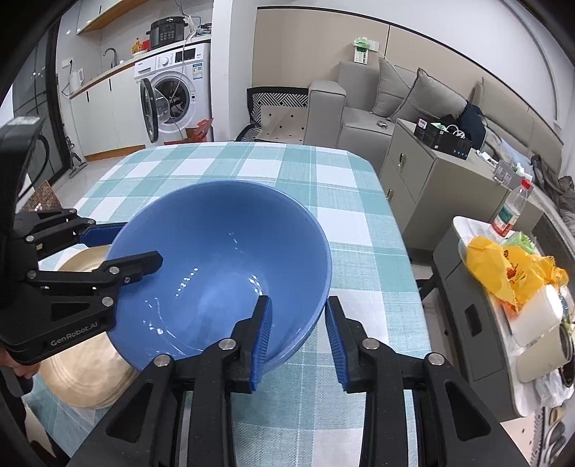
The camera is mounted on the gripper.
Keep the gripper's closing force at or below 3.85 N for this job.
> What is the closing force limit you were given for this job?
3.85 N
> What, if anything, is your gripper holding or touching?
A black gripper at the left is holding the rim of a blue bowl.
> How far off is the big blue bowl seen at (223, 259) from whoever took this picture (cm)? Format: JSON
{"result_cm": 21}
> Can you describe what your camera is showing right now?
A black gripper is at a table with a checked cloth, where a big blue bowl is tilted beside a round beige object, with a sofa, cabinets and a washing machine in the room behind.
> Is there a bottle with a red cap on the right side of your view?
Yes, there is.
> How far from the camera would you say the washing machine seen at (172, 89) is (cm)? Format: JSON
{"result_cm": 101}
